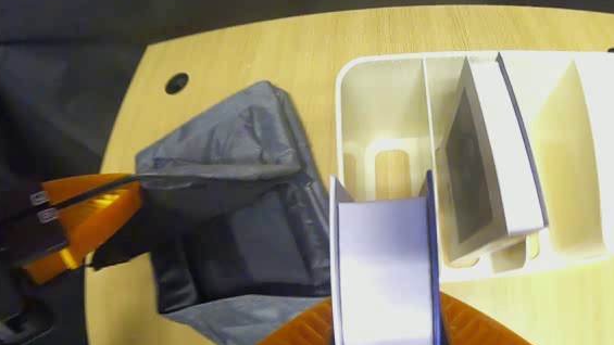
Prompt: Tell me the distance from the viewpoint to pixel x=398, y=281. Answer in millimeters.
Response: About 97 mm

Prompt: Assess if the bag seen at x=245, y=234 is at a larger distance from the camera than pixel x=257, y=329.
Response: Yes

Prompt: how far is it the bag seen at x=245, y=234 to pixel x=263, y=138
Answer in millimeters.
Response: About 152 mm

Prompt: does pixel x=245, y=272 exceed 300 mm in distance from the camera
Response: Yes

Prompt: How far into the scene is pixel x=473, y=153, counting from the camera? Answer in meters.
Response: About 0.262 m

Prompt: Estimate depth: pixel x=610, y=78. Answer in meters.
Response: About 0.250 m

